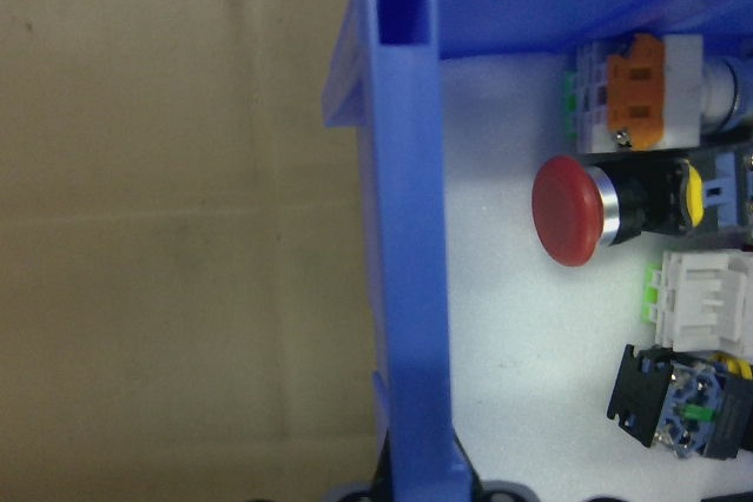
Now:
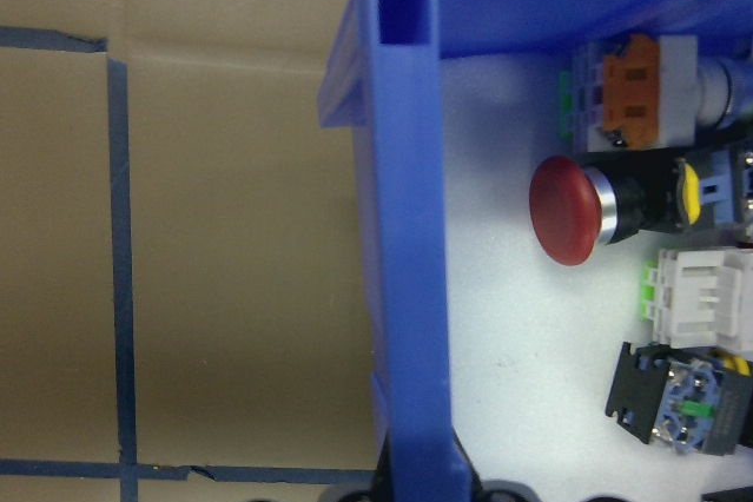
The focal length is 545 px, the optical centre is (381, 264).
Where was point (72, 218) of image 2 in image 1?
out of view
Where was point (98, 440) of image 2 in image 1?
out of view
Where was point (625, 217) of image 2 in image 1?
moved
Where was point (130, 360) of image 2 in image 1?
out of view
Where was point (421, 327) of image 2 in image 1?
moved
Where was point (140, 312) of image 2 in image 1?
out of view
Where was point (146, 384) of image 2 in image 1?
out of view
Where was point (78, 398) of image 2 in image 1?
out of view
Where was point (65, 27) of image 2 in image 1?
out of view
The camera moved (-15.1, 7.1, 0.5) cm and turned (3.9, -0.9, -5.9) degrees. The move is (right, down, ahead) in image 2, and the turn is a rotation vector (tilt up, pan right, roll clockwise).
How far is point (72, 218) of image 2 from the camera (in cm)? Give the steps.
Same point in image 1: out of view, so can't triangulate
Depth by eye ≈ 29.5 cm
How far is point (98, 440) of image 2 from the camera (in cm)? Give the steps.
Same point in image 1: out of view, so can't triangulate
Depth by eye ≈ 31.8 cm
